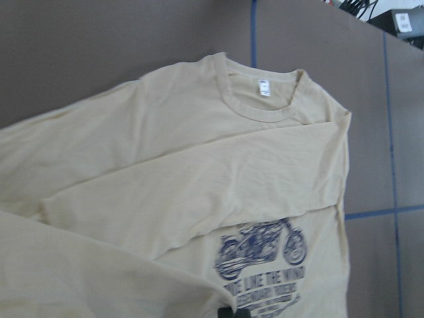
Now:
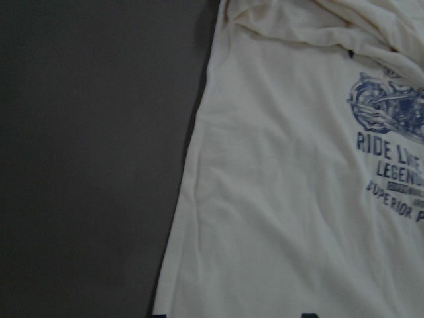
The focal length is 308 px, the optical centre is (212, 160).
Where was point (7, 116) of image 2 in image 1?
out of view
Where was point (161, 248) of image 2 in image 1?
out of view
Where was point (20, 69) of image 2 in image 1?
out of view
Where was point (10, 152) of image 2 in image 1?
out of view
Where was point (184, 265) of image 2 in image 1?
out of view
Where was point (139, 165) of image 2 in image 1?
out of view
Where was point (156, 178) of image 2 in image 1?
out of view
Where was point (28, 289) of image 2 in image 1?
out of view
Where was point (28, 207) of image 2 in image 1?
out of view
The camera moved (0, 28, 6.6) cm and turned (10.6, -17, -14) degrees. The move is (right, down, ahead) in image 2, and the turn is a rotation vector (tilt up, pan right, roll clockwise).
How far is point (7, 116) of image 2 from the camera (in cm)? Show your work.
Match in image 1: out of view, so can't triangulate
Estimated depth ≈ 19.9 cm
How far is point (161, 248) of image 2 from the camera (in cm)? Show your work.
Match in image 1: out of view, so can't triangulate
Estimated depth ≈ 21.9 cm
